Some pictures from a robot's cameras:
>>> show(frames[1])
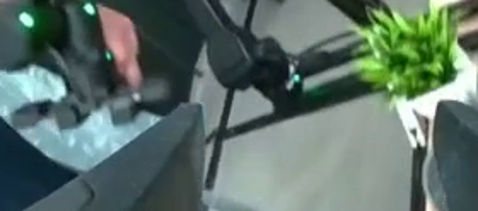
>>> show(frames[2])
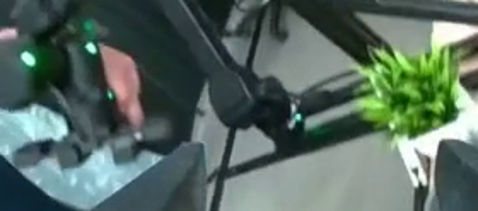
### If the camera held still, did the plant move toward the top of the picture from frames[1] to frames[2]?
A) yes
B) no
B) no

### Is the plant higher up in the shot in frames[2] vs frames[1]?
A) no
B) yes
A) no

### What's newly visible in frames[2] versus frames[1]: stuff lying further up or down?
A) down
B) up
B) up

